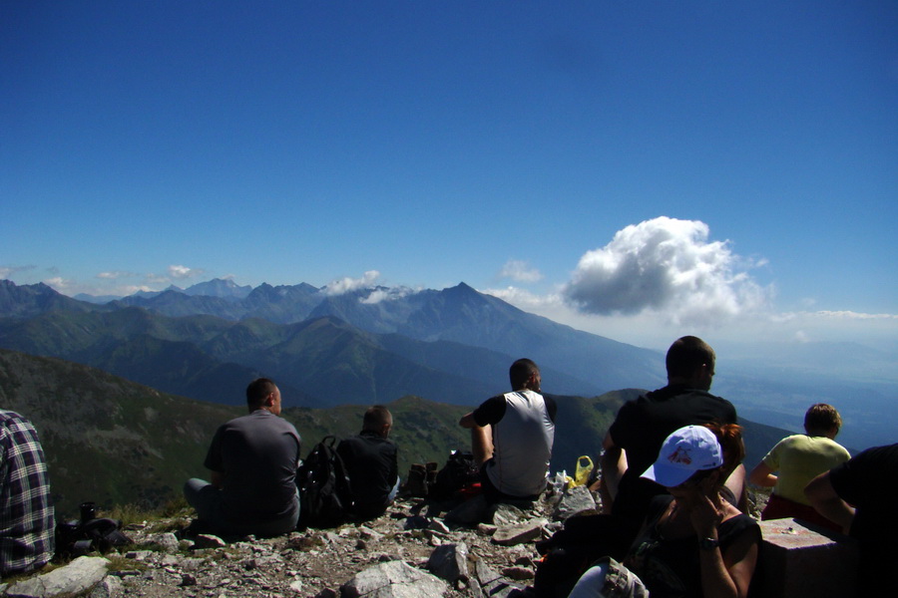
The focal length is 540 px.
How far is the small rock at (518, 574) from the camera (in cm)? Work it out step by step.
Edge pixels: (502, 573), (535, 573)
Real span ≈ 34.8 cm
Span in pixels = 535 - 502 = 33 px
Depth = focal length · real span / span in pixels = 540 · 34.8 / 33 = 569.5 cm
